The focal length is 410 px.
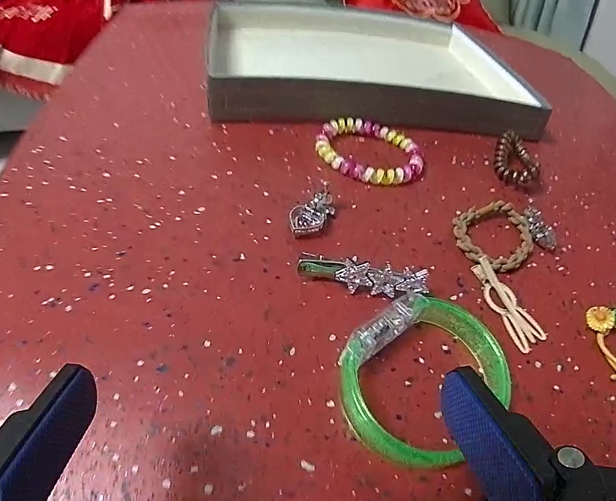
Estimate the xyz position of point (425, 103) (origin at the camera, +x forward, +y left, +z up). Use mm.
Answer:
(286, -90, 108)

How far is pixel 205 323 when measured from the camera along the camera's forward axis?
0.168 m

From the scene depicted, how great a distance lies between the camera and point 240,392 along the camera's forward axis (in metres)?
0.152

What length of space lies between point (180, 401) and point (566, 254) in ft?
0.836

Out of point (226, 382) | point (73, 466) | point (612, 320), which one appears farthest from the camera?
point (612, 320)

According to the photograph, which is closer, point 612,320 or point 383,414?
point 383,414

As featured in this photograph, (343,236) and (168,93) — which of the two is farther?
(168,93)

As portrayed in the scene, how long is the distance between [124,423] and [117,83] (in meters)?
0.260

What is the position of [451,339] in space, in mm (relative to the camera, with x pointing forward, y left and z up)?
(192, -71, -44)

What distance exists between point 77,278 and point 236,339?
78 millimetres

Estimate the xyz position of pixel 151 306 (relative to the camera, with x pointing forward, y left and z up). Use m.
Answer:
(0.166, 0.066, -0.024)

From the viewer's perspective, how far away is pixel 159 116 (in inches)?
10.24

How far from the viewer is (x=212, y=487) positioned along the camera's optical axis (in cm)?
12.4

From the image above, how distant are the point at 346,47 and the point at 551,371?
0.371m

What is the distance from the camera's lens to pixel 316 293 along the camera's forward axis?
193 mm

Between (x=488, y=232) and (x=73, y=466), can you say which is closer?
(x=73, y=466)

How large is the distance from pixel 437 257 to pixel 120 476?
193 mm

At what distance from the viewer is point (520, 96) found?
33.4 centimetres

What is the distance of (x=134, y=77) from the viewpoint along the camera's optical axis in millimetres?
292

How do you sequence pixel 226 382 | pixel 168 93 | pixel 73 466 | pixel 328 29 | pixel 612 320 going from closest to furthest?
pixel 73 466 < pixel 226 382 < pixel 612 320 < pixel 168 93 < pixel 328 29

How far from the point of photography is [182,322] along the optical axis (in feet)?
0.543

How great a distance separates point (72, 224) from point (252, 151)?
0.396 ft

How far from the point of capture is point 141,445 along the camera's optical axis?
12.7 centimetres
